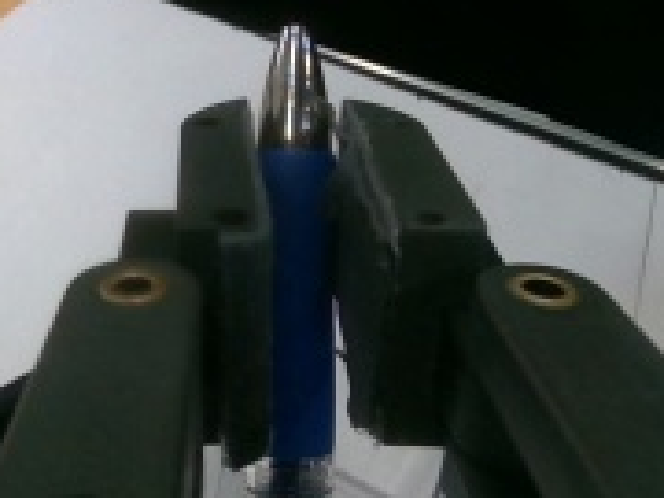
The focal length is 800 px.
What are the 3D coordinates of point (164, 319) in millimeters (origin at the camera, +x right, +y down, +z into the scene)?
(-15, 6, 71)

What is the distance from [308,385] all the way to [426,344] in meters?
0.020

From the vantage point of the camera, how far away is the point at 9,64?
1.454 ft

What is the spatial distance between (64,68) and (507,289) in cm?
42.5

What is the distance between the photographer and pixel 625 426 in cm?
6.4

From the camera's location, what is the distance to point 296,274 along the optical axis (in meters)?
0.096

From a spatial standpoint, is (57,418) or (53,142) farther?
(53,142)

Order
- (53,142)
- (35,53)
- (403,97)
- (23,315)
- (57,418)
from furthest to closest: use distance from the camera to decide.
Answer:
(403,97), (35,53), (53,142), (23,315), (57,418)

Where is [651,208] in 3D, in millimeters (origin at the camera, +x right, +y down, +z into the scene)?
(179, -23, 477)

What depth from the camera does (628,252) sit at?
44.5cm

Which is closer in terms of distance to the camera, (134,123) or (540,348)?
(540,348)

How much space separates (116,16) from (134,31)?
1.9 centimetres

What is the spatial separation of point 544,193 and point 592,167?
0.150 feet

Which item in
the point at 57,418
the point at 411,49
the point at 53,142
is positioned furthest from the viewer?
the point at 411,49

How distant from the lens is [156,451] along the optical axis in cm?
5.8

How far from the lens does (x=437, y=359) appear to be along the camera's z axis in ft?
0.277

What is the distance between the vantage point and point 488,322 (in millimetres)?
76

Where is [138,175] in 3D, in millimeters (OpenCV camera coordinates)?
(-100, -38, 404)

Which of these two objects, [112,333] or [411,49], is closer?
[112,333]

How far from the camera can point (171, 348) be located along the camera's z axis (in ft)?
0.223

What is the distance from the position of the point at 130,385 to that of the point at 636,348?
0.044 metres

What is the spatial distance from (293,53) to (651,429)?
0.061 meters

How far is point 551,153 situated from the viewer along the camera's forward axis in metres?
0.493
